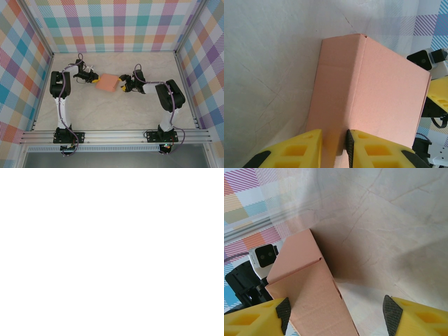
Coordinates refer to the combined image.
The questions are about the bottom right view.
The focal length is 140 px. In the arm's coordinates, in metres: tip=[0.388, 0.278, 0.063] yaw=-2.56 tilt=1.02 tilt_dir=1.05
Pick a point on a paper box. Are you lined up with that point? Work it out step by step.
Paper box: at (311, 297)
Going straight down, the gripper lands at: (387, 268)
Gap right in the picture ≈ -0.014 m
Gap up in the picture ≈ -0.001 m
Picture right, in the arm's axes = (cos(yaw), sin(yaw)) = (cos(-2.56), sin(-2.56)) = (-0.836, -0.549)
Picture up, in the arm's axes = (-sin(yaw), cos(yaw)) = (0.549, -0.836)
Move = gap right × picture right + gap up × picture up = -0.014 × (-0.836, -0.549) + (-0.001) × (0.549, -0.836) = (0.011, 0.009) m
New position = tip + move = (0.388, 0.278) + (0.011, 0.009) = (0.399, 0.287) m
Length of the move = √(0.011² + 0.009²) = 0.014 m
Lined up (within 0.02 m)? 0.014 < 0.02, so yes
